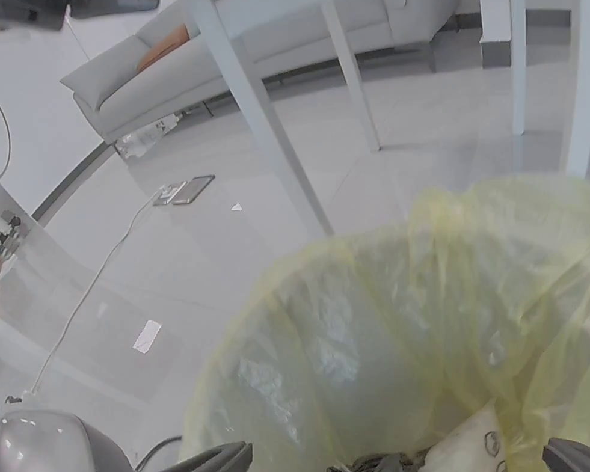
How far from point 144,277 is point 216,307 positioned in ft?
1.126

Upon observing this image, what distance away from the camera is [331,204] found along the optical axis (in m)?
0.648

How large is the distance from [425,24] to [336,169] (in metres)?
0.620

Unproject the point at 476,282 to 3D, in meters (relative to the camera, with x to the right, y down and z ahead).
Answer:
(0.095, 0.023, 0.146)

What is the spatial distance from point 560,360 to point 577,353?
0.052ft

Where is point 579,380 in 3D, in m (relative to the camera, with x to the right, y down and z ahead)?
(0.135, 0.068, 0.098)

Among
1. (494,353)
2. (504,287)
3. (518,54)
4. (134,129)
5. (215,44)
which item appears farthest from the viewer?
(134,129)

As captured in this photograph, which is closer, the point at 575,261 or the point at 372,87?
the point at 575,261

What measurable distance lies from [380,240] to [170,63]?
69.94 inches

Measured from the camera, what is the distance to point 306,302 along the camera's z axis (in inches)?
6.73

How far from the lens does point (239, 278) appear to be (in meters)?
0.613

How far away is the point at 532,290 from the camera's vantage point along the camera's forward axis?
11.9 centimetres

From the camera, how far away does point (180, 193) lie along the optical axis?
111.1 cm

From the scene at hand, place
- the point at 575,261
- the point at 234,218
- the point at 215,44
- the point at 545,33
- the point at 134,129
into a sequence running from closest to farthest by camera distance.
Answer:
the point at 575,261 → the point at 215,44 → the point at 234,218 → the point at 545,33 → the point at 134,129

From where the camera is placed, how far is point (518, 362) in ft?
0.486

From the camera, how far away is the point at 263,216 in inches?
29.06

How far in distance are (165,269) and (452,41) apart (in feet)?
4.942

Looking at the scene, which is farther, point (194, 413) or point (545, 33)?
point (545, 33)

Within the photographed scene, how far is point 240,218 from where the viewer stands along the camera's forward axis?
0.780 meters

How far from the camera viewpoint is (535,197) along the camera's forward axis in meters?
0.129

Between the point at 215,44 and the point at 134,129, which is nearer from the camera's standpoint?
the point at 215,44

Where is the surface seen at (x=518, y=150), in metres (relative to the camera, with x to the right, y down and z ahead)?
(0.433, -0.193, 0.519)

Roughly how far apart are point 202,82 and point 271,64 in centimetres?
41.7
